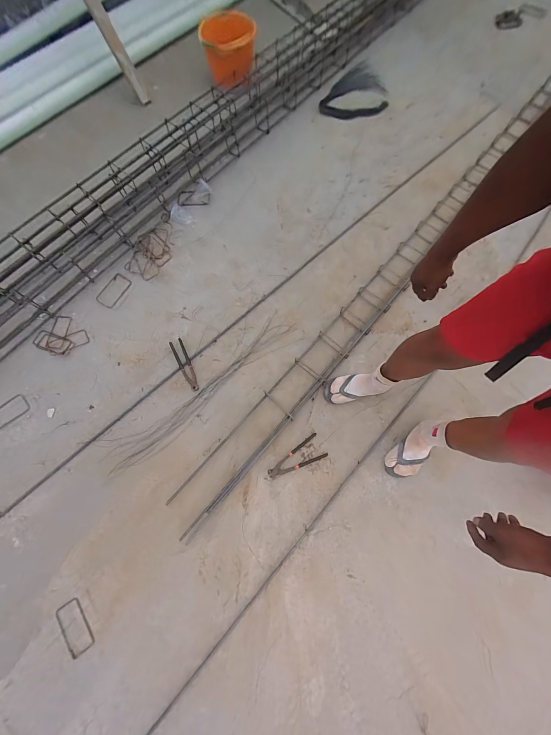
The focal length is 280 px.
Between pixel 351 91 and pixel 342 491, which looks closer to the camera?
pixel 342 491

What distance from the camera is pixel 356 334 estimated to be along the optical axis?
1.20 meters

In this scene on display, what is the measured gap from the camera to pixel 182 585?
945mm

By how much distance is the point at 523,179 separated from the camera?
36.4 centimetres

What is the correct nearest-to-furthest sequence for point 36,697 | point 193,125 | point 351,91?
point 36,697
point 193,125
point 351,91

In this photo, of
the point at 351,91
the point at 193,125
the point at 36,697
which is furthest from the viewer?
the point at 351,91

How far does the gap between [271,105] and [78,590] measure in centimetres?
234.0

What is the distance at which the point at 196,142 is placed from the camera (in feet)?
4.69

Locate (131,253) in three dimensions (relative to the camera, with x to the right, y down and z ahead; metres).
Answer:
(-0.682, -0.538, 1.339)

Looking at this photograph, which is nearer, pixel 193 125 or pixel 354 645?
pixel 354 645

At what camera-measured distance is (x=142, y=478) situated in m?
1.04

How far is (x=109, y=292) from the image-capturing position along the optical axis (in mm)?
1282

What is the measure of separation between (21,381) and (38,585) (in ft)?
2.42

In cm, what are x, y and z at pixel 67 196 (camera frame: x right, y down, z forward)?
(-88.3, -72.4, 119.8)

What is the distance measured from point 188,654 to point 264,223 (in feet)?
5.66

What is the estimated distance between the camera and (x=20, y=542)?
3.217 feet

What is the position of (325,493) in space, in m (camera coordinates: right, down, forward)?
(0.181, 0.457, 1.025)

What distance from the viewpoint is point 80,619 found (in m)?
0.91

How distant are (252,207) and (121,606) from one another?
5.652 ft

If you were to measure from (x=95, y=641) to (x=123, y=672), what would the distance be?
12.6 centimetres

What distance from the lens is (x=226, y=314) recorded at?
123.9 centimetres

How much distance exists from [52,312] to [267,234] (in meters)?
1.04
